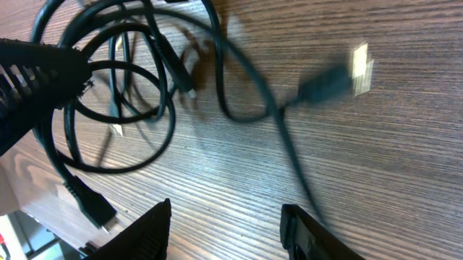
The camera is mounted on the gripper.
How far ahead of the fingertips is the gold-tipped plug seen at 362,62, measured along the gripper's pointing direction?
Approx. 6.1 cm.
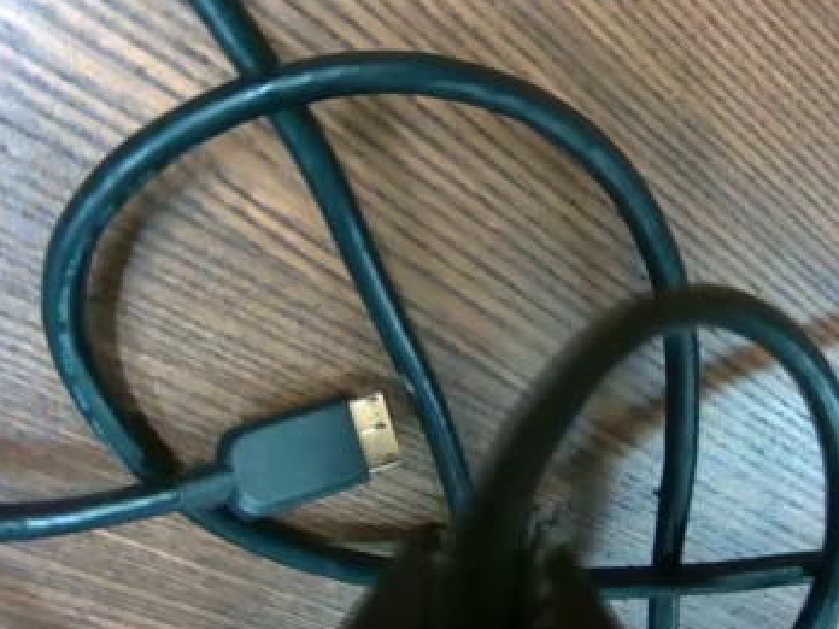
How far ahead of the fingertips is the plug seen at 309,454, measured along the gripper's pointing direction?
Approx. 2.9 cm.
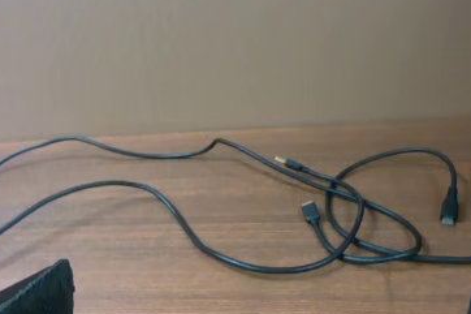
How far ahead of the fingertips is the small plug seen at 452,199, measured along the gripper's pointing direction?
Approx. 28.0 cm.
